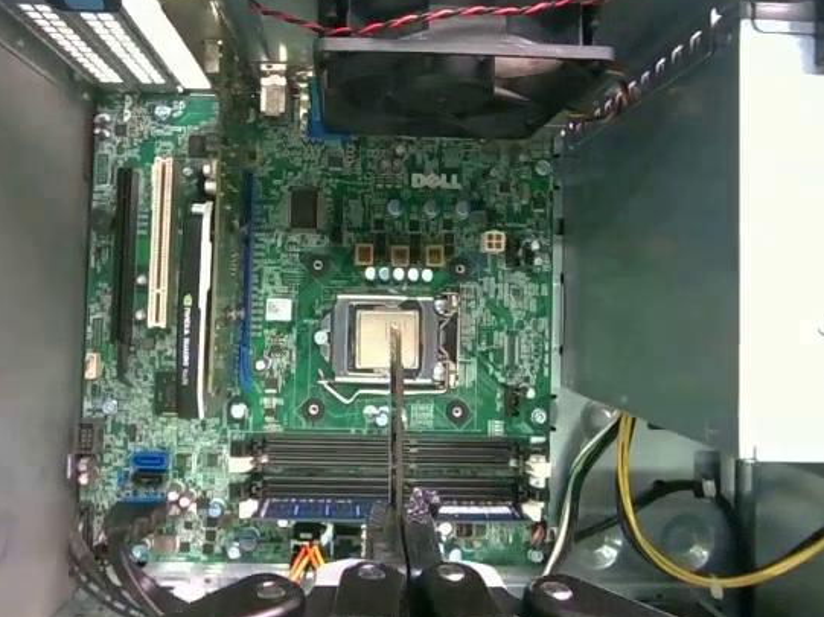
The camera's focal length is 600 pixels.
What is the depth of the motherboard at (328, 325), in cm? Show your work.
True size ≈ 24.3 cm
Endpoints: (87, 320), (550, 330)
Size in the image = √((550 - 87)² + (330 - 320)²) = 463 px
Distance from the camera = focal length × true size / size in the image = 600 × 24.3 / 463 = 31.5 cm
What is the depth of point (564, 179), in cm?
33.0
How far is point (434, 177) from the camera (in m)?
0.32
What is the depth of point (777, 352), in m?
0.18
